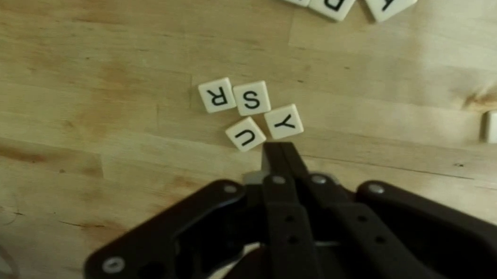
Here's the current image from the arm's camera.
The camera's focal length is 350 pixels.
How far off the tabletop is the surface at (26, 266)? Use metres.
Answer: 0.000 m
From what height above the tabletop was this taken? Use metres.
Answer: 0.185 m
